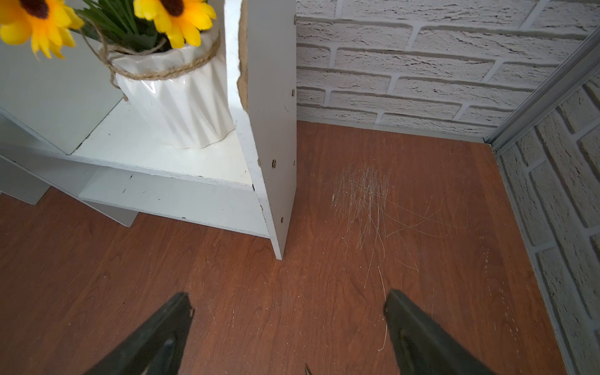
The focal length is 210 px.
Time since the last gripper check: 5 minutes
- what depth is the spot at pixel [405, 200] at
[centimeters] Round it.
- about 43 centimeters
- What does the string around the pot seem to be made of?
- Twine or jute
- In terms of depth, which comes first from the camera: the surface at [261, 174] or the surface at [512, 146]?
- the surface at [261, 174]
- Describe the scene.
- A white shelf unit with chipped edges stands on a reddish-brown wood-look surface, holding a white pot of yellow flowers. Pale brick-patterned walls meet in the corner behind it, and a patch of thin, light strands lies on the surface. Two dark gripper fingers show at the bottom edge.
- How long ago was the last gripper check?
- 5 minutes ago
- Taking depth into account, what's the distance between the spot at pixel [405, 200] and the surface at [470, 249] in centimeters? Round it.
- about 13 centimeters
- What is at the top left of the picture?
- It is a white pot of yellow flowers with dark centers.
